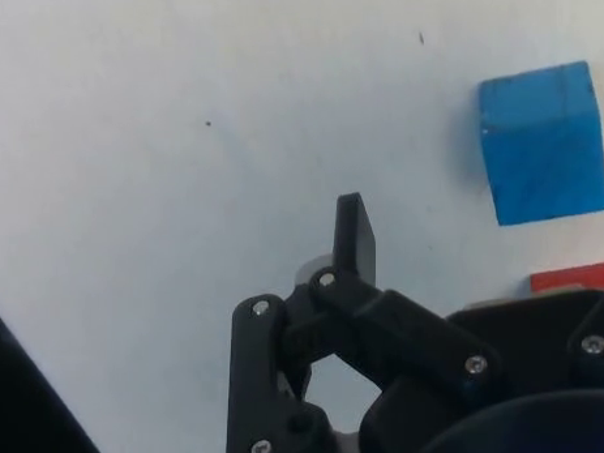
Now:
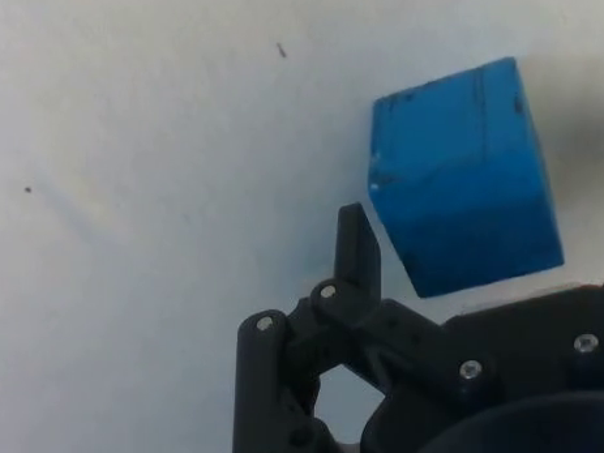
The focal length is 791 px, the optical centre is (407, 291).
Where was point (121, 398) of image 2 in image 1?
[226, 314]
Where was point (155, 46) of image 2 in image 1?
[332, 23]
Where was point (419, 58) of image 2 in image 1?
[518, 54]
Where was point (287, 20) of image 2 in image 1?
[430, 15]
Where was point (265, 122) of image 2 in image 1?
[396, 90]
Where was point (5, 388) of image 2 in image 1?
[136, 293]
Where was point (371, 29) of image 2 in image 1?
[487, 28]
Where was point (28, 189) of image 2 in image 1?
[208, 123]
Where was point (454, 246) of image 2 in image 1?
[532, 184]
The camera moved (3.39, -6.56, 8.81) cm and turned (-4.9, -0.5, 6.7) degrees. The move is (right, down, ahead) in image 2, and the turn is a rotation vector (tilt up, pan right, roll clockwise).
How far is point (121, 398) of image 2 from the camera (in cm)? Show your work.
Same point in image 1: (226, 314)
Lens distortion: small
Without the rotation = (226, 314) rotated by (4.9, 0.5, -6.7) degrees = (233, 267)
Parallax in y = 267 - 398 = -131 px
Pixels from centre = 267 - 291 = -24 px
Depth = (focal length × move down - pixels from centre × move ahead) / parallax = (791 × (-6.56) - (-24) × 8.81) / (-131) = (-5188.96 - (-211.44)) / (-131) = -4977.52 / (-131) = 38.0 cm
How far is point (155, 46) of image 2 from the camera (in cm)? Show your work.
Same point in image 1: (332, 23)
Lens distortion: small
Without the rotation = (332, 23) rotated by (4.9, 0.5, -6.7) degrees = (301, -44)
Parallax in x = 301 - 155 = 146 px
Pixels from centre = 301 - 407 = -106 px
Depth = (focal length × move right - pixels from centre × move ahead) / parallax = (791 × 3.39 - (-106) × 8.81) / 146 = (2681.49 - (-933.86)) / 146 = 3615.35 / 146 = 24.8 cm
